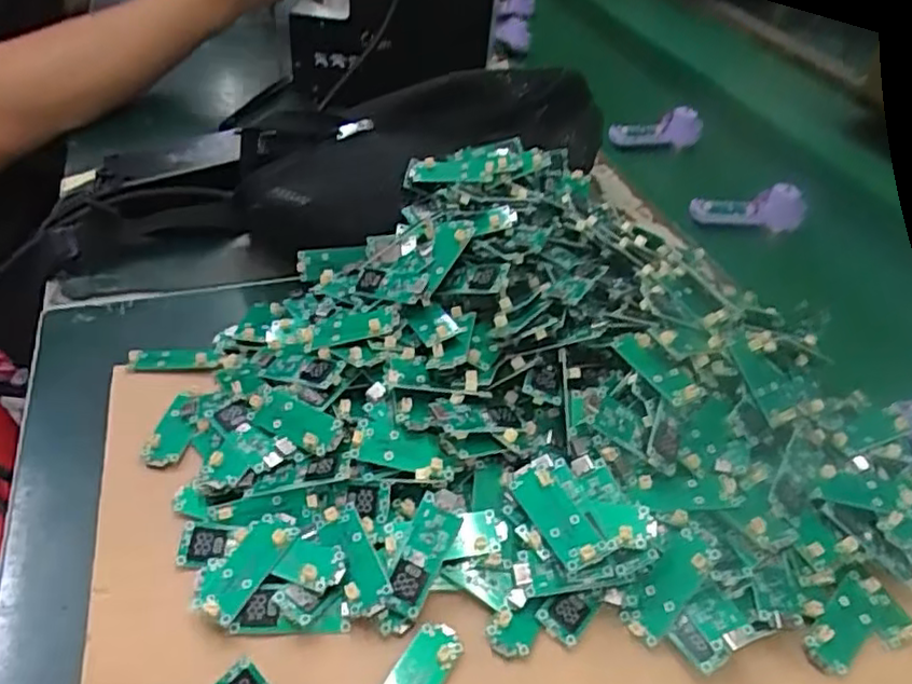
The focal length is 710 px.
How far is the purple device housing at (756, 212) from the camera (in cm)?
58.2
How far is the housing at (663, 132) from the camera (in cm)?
68.9
